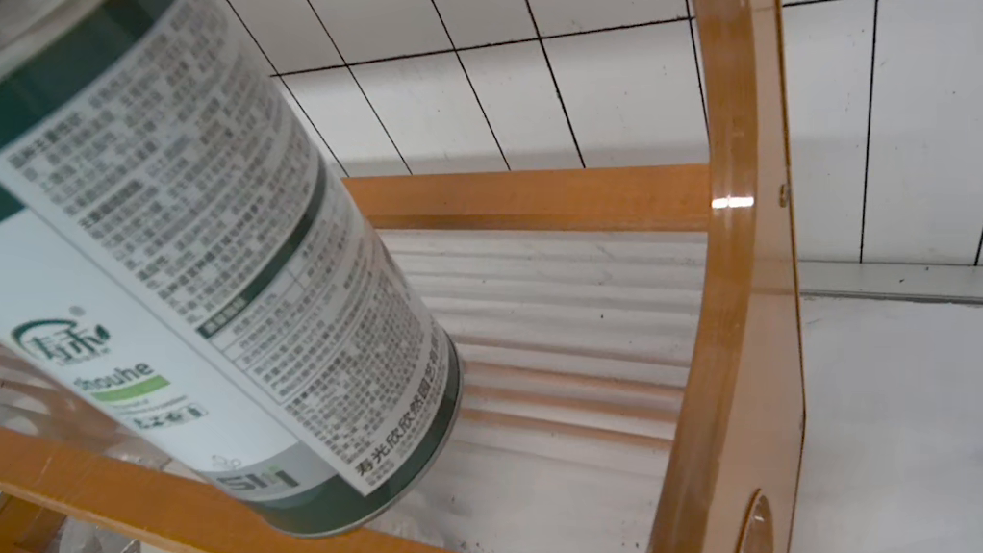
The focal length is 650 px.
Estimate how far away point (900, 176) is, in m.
0.328
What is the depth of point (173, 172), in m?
0.111
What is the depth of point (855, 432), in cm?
31.1
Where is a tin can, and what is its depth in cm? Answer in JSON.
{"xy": [62, 151], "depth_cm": 10.0}
